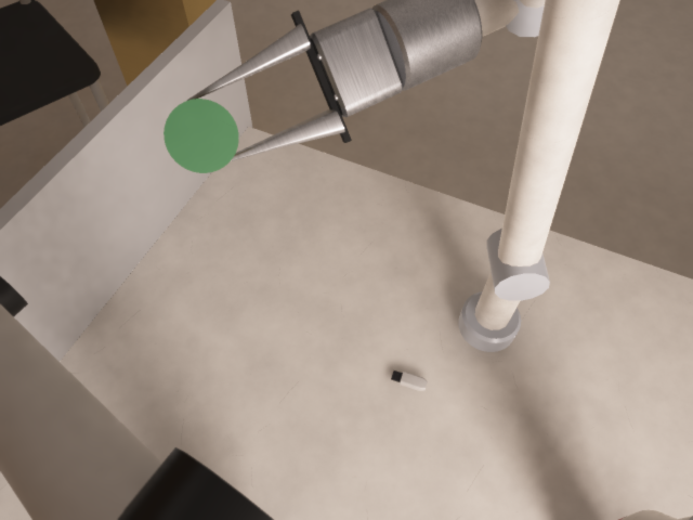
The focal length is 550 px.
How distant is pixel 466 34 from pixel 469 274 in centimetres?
40.6

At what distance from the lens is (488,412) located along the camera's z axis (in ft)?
2.231

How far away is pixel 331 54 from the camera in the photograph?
1.461 ft

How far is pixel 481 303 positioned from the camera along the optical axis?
685 millimetres

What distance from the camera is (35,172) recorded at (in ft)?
5.872

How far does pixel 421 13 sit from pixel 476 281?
43.2 cm

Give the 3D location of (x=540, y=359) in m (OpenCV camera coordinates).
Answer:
(0.252, 0.128, 0.719)

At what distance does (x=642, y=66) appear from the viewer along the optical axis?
211.2 centimetres

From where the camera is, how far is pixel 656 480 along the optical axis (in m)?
0.637

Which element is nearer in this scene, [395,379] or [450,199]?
[395,379]

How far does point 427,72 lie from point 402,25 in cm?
4.4

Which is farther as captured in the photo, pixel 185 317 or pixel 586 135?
pixel 586 135

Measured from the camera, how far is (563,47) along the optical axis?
36.4cm

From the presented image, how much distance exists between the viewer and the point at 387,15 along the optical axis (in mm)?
438

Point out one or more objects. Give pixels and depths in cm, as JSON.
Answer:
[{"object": "plug", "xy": [409, 380], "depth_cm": 69.1}, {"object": "bottle", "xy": [200, 135], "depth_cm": 38.6}]

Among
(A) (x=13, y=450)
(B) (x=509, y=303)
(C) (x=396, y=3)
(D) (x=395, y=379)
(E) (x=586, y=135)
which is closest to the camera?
(A) (x=13, y=450)

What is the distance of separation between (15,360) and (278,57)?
11.15 inches

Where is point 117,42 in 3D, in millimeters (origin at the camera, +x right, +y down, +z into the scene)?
(-597, -566, 1448)
